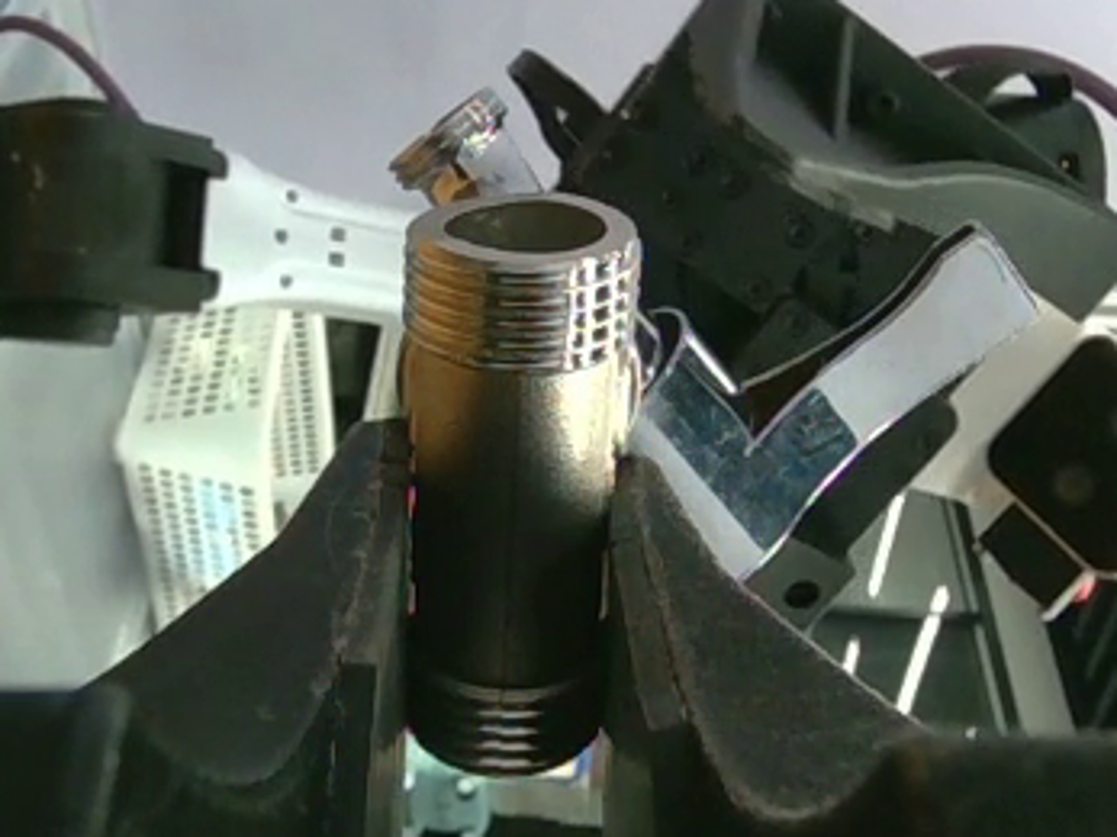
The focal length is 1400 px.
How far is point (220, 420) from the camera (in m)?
0.92
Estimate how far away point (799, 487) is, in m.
0.30
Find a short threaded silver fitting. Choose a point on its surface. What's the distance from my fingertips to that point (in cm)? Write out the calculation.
Where the fingertips would meet: pixel (514, 461), depth: about 14.9 cm
Short threaded silver fitting: pixel (516, 468), depth: about 11.7 cm
Ahead = object depth - fingertip depth = 11.7 - 14.9 = -3.2 cm
Right of the fingertips: about 0.0 cm
Down from the fingertips: about -0.3 cm
Straight-line distance = sqrt(ahead^2 + right^2 + down^2) = sqrt((-3.2)^2 + 0.0^2 + (-0.3)^2) = 3.2 cm
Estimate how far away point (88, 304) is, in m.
0.49
